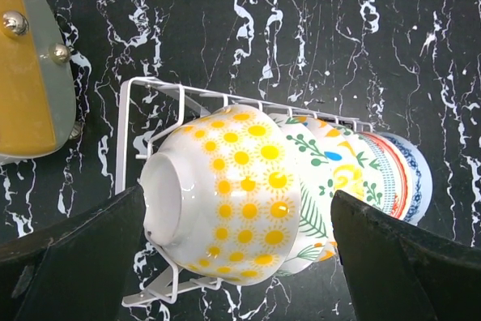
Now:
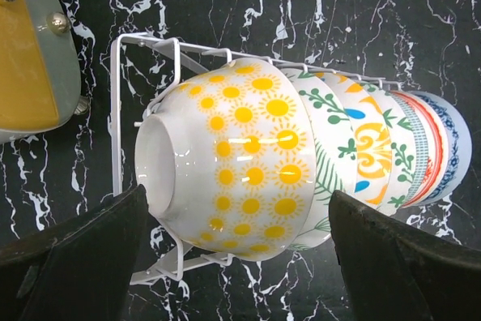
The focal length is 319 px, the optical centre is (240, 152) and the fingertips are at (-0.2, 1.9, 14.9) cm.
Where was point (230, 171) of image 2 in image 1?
[229, 206]
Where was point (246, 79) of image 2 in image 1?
[243, 125]
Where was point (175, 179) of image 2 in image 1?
[180, 211]
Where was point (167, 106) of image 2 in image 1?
[172, 145]
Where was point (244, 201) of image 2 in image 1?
[239, 232]
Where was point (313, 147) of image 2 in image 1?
[299, 187]
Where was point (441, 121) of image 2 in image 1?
[406, 161]
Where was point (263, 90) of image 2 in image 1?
[258, 136]
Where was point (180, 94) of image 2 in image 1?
[185, 135]
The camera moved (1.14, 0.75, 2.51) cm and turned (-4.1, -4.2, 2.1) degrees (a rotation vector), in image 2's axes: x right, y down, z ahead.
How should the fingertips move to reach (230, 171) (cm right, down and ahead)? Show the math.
Match in image 1: (229, 206)
Lens distortion: small
Without the rotation = (229, 206) rotated by (4.1, 4.2, -2.1) degrees = (254, 183)
Shift in x = 254 − 230 = 24 px
Pixels from centre = 254 − 240 = 14 px
Depth = (focal length × move right − pixels from centre × move ahead) / shift = (319 × 1.14 − 14 × 2.51) / 24 = (363.66 − 35.14) / 24 = 328.52 / 24 = 13.7 cm
Right of the camera = (x − centre x) × depth / focal length = (230 − 240) × 13.7 / 319 = -0.4 cm
Down from the camera = (y − centre y) × depth / focal length = (171 − 152) × 13.7 / 319 = 0.8 cm
From the fingertips = (right, down, depth) − fingertips = (-0.4, 0.8, 13.7) − (-0.2, 1.9, 14.9) = (-0.2, -1.1, -1.2) cm
Between the fingers? maybe
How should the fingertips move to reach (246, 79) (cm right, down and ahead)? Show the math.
Match in image 1: (243, 125)
Lens distortion: small
Without the rotation = (243, 125) rotated by (4.1, 4.2, -2.1) degrees = (265, 101)
Shift in y = 101 − 79 = 22 px
Pixels from centre = 101 − 152 = -51 px
Depth = (focal length × move down − pixels from centre × move ahead) / shift = (319 × 0.75 − (-51) × 2.51) / 22 = (239.25 − (-128.01)) / 22 = 367.26 / 22 = 16.7 cm
Right of the camera = (x − centre x) × depth / focal length = (246 − 240) × 16.7 / 319 = 0.3 cm
Down from the camera = (y − centre y) × depth / focal length = (79 − 152) × 16.7 / 319 = -3.8 cm
From the fingertips = (right, down, depth) − fingertips = (0.3, -3.8, 16.7) − (-0.2, 1.9, 14.9) = (0.5, -5.7, 1.8) cm
Between the fingers? no
